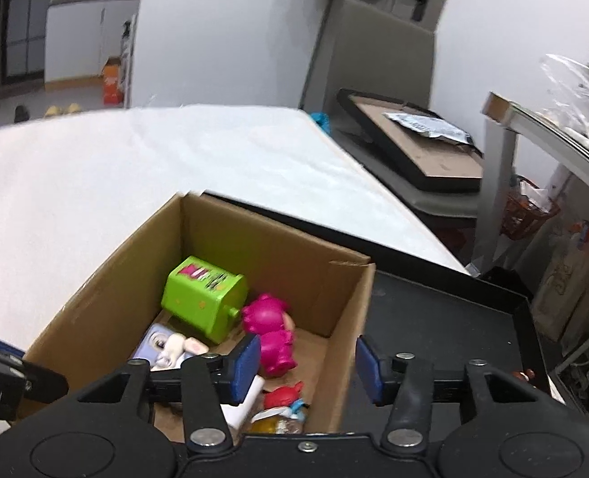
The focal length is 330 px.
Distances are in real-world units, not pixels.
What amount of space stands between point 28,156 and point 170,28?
1.158m

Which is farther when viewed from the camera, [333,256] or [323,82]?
[323,82]

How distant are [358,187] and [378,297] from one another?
0.232m

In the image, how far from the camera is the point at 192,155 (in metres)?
0.506

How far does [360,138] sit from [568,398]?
808 mm

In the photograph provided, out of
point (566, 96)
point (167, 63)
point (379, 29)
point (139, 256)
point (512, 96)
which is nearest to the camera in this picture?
point (139, 256)

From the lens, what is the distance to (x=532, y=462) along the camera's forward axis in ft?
0.123

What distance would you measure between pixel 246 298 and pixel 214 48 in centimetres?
150.0

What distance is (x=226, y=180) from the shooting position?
1.517 ft

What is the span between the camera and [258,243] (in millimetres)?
243

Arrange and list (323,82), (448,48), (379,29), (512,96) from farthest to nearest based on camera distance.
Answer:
(323,82), (448,48), (379,29), (512,96)

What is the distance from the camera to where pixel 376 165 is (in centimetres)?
67.9

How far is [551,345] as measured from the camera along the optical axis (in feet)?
1.768

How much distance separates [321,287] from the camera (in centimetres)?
24.6

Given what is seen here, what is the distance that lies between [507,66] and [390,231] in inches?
28.62

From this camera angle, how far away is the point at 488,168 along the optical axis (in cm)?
46.6

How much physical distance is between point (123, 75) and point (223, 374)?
2.233 metres

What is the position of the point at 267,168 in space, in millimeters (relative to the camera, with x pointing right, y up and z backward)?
(-42, 109, -514)

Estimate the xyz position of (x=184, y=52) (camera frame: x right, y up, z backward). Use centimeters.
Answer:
(-51.7, 87.6, -133.1)

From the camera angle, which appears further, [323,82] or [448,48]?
[323,82]

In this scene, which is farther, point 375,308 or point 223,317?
point 375,308

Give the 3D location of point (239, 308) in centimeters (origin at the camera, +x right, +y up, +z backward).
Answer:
(-4.3, -5.3, -25.3)

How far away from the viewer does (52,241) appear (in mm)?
297
